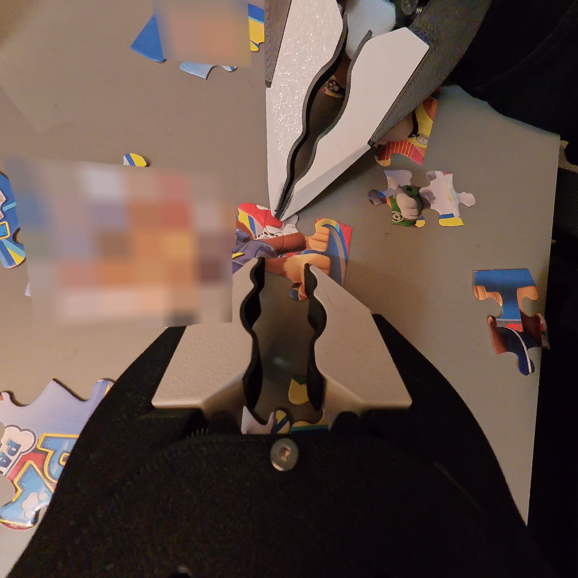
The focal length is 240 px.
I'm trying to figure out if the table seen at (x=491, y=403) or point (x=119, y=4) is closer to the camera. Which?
table seen at (x=491, y=403)

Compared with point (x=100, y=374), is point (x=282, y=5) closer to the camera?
yes

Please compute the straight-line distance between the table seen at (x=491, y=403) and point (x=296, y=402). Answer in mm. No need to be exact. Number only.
125

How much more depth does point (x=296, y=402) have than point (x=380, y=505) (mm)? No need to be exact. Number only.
96

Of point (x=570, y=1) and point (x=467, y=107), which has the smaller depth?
point (x=570, y=1)

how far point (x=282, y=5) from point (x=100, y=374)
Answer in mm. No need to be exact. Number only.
195

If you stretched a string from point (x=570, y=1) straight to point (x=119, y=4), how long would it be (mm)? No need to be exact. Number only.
304

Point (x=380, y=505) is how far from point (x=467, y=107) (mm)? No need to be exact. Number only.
290

